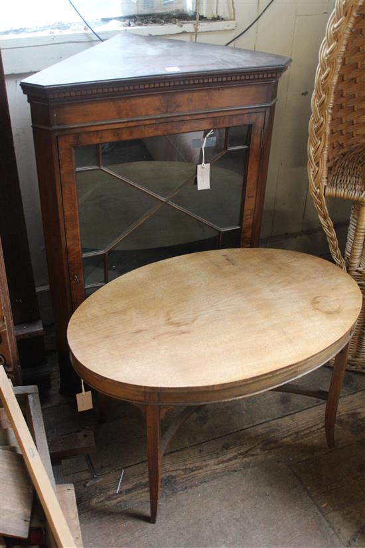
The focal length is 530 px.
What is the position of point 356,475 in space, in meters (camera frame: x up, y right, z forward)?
(-0.54, 0.47, 1.42)

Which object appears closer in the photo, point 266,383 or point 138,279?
point 266,383

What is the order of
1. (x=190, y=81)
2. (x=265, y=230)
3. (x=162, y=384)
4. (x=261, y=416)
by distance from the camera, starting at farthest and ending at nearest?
(x=265, y=230) > (x=261, y=416) > (x=190, y=81) > (x=162, y=384)

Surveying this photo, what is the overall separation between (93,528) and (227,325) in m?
0.60

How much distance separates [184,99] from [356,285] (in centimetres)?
62

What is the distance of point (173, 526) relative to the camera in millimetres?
1279

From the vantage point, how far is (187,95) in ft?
4.20

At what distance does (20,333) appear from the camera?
1.50 meters

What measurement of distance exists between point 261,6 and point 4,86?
0.91 metres

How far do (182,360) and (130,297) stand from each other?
246 mm

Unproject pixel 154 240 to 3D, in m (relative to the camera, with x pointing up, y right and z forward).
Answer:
(0.09, -0.08, 1.46)

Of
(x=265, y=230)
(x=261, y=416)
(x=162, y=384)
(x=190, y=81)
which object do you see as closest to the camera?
(x=162, y=384)

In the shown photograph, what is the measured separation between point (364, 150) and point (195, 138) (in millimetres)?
559

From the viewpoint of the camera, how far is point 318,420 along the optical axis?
158 cm

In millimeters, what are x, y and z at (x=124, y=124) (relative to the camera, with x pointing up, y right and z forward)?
(350, -136, 1242)

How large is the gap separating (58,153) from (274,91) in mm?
589

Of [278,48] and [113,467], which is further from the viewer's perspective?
[278,48]

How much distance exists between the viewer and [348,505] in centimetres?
134

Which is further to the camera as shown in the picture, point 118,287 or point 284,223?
point 284,223

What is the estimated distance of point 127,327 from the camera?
1159mm

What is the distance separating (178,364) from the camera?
3.49 feet

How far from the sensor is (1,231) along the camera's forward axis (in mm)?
1394

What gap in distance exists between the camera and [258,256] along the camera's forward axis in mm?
1421
